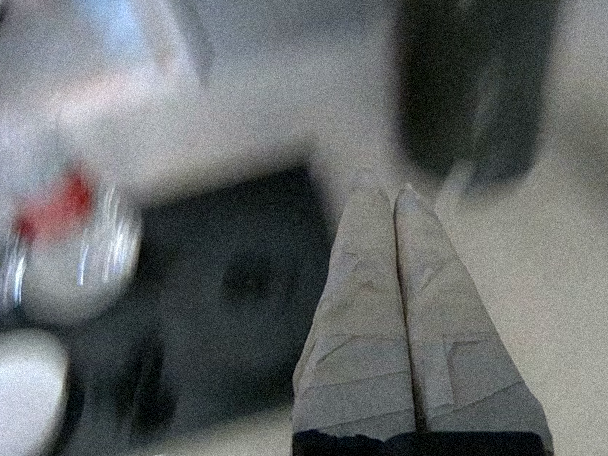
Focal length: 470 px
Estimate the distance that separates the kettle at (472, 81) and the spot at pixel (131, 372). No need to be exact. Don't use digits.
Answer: thirty centimetres
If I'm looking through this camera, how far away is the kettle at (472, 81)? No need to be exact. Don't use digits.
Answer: twenty-nine centimetres
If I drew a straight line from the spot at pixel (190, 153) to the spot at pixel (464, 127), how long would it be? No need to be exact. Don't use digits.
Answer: twenty-nine centimetres
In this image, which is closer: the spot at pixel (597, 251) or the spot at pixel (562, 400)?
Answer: the spot at pixel (562, 400)
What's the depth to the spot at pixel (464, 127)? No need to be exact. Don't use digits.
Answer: thirty-one centimetres
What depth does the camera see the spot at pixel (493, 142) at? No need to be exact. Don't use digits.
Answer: thirty-two centimetres
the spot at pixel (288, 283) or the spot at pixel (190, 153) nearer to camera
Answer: the spot at pixel (288, 283)
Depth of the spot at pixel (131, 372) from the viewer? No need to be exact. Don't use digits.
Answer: thirty-three centimetres
